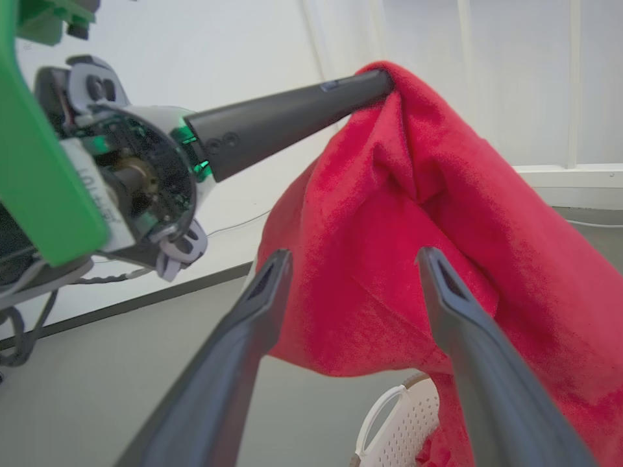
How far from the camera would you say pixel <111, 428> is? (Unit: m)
about 0.779 metres
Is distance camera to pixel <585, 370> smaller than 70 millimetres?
no
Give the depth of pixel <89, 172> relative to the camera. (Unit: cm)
about 10.5 centimetres
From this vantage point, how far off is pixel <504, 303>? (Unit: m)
about 0.140 metres
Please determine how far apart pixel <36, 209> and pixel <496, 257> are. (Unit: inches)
about 6.4 inches
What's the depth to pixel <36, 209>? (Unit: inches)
about 3.7 inches
